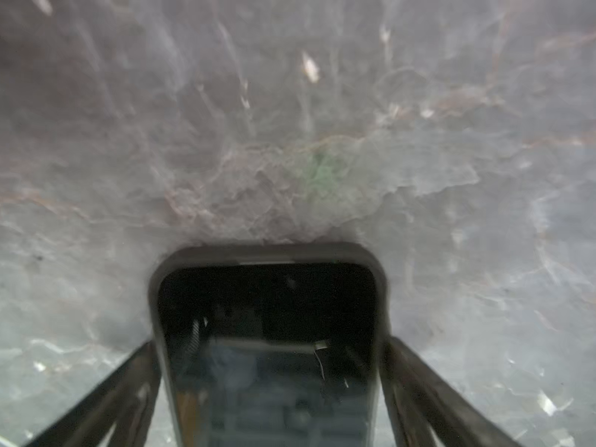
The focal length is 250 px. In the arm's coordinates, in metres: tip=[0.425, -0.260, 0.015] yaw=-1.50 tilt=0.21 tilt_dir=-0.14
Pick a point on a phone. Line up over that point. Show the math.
Phone: at (270, 320)
Spot straight below the gripper: (271, 355)
Offset right in the picture ≈ -0.001 m
Offset up in the picture ≈ 0.017 m
Picture right, in the arm's axes = (cos(yaw), sin(yaw)) = (cos(-1.50), sin(-1.50)) = (0.071, -0.997)
Picture up, in the arm's axes = (-sin(yaw), cos(yaw)) = (0.997, 0.071)
Move = offset right · picture right + offset up · picture up = -0.001 · (0.071, -0.997) + 0.017 · (0.997, 0.071) = (0.017, 0.002) m
Target = tip + move = (0.425, -0.260) + (0.017, 0.002) = (0.442, -0.258) m
Distance to move = √(0.017² + 0.002²) = 0.017 m
Lined up before moving (within 0.02 m)? 0.017 < 0.02, so yes
